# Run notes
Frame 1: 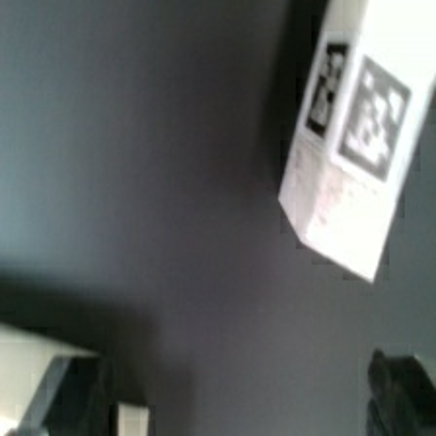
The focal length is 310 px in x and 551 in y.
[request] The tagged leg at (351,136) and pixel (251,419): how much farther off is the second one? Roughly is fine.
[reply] Roughly 5 centimetres farther from the camera.
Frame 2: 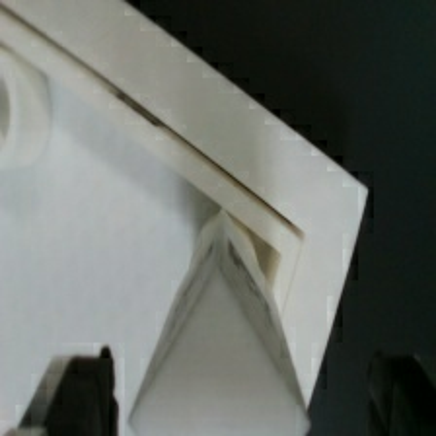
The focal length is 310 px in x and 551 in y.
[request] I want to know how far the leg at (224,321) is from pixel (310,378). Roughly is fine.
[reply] About 8 centimetres.
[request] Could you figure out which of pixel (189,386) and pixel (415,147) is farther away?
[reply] Farther: pixel (415,147)
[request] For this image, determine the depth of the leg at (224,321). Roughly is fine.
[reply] Estimated at 7 centimetres.
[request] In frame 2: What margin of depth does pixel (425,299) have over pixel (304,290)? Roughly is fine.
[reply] Pixel (425,299) is 3 centimetres farther back.
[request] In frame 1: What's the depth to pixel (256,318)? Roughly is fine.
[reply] Approximately 15 centimetres.
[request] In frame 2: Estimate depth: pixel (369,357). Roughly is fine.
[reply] About 16 centimetres from the camera.
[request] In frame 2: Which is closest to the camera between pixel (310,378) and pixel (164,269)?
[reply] Pretty sure it's pixel (310,378).
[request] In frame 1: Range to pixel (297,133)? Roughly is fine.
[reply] The camera is 13 centimetres from pixel (297,133).
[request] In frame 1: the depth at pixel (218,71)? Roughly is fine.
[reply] About 13 centimetres.
